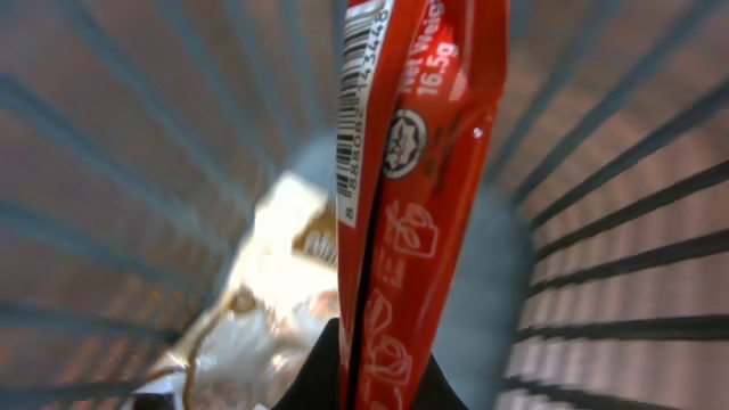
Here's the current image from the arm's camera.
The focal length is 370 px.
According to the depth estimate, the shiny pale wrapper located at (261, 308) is 28.6 cm from the camera.
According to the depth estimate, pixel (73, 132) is 15.4 cm from the camera.
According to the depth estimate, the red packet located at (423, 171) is 5.7 cm from the camera.
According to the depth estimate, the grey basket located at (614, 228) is 21.6 cm from the camera.
